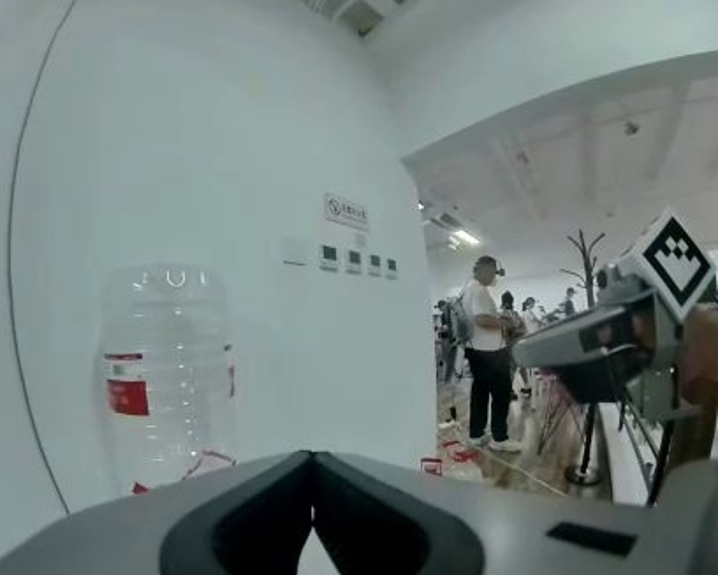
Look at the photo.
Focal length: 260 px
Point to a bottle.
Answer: (168, 375)
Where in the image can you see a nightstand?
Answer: This image doesn't seem to have a nightstand in it.
